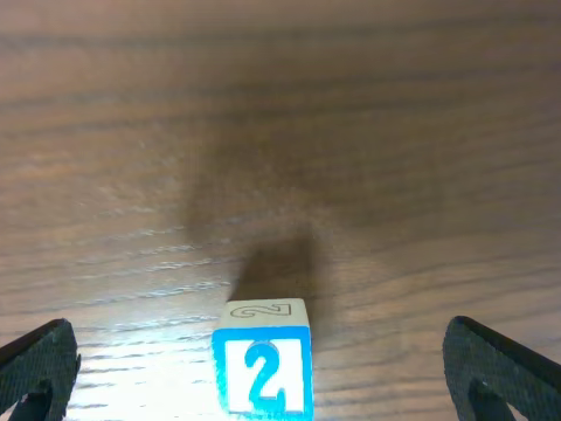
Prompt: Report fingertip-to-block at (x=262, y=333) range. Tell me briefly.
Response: Close to 1.6cm.

